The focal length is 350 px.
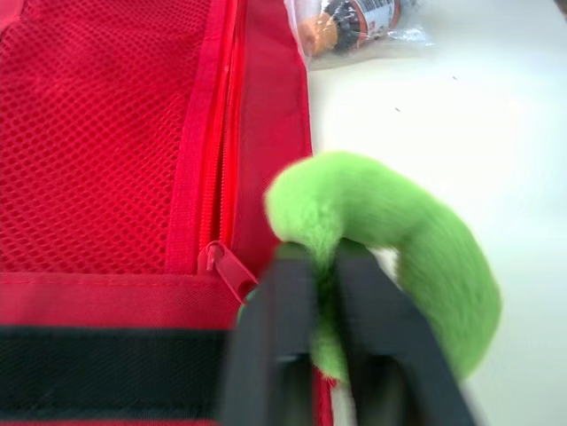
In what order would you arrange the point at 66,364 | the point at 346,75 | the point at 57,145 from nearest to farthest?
1. the point at 66,364
2. the point at 57,145
3. the point at 346,75

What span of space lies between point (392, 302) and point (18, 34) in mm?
215

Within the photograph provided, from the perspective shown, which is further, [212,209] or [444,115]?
[444,115]

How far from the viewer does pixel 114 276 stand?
0.376ft

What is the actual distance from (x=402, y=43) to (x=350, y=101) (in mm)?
69

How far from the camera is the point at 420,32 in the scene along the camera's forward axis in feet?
0.724

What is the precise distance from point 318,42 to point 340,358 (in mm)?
181

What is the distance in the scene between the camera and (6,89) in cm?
15.5

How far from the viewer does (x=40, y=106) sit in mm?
152

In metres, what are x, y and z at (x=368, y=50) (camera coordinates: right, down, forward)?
(0.049, -0.099, 0.207)

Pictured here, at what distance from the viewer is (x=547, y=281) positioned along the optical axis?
13.7 cm

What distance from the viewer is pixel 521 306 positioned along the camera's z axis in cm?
13.1

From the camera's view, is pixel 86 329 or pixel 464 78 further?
pixel 464 78

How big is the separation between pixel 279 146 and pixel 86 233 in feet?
0.280

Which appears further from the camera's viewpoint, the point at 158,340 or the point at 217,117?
the point at 217,117

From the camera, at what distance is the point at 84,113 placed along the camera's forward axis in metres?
0.153

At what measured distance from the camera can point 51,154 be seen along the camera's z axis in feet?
0.466

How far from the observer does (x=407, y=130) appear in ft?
0.572

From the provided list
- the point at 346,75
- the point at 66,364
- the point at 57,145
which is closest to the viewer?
the point at 66,364

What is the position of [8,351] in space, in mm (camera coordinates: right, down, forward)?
(-83, 41, 102)

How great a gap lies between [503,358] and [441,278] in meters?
0.064

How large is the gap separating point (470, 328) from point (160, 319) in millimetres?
88

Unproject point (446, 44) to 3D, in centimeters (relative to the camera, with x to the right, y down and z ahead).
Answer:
(10.1, -10.7, 21.6)
